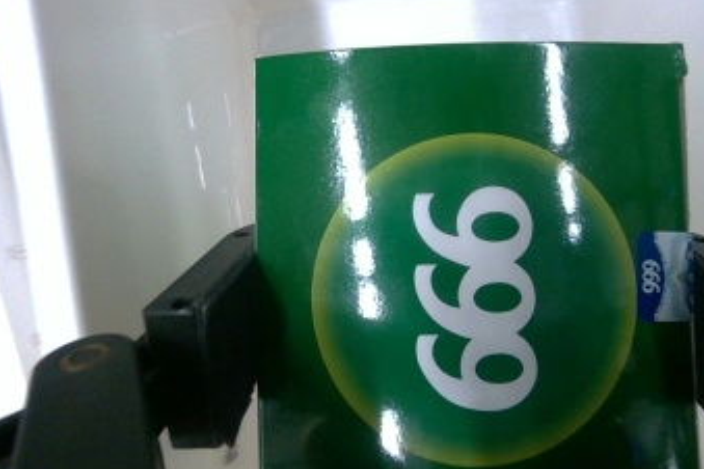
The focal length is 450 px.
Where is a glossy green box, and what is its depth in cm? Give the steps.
Pixel: (470, 171)
Endpoints: (260, 263), (632, 258)
Size in the image = √((632 − 260)² + (263 − 258)²) = 372 px
True size ≈ 6.4 cm
Distance = focal length × true size ÷ size in the image = 450 × 6.4 ÷ 372 = 7.7 cm
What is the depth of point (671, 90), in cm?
7.7
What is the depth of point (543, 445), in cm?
7.6
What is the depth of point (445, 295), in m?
0.076
